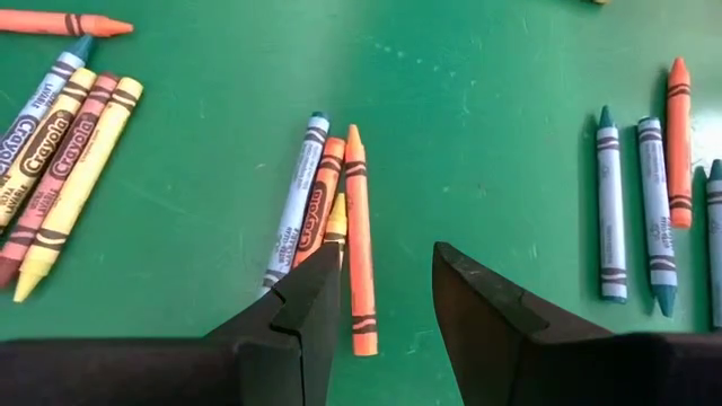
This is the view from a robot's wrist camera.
Q1. In image coordinates, is the blue-grey crayon at (296, 203) located right or left of the brown wax crayon at (63, 167)?
A: left
B: right
A1. B: right

Q2. To reach the blue-grey crayon at (296, 203), which way would the yellow wax crayon at (89, 185) need to slide across the image, right or left?
A: left
B: right
A2. B: right

Q3. Would the fingertips undershoot the level of the brown wax crayon at (63, 167) were the gripper moved 0.02 m forward along its axis?
A: No
B: Yes
A3. B: Yes

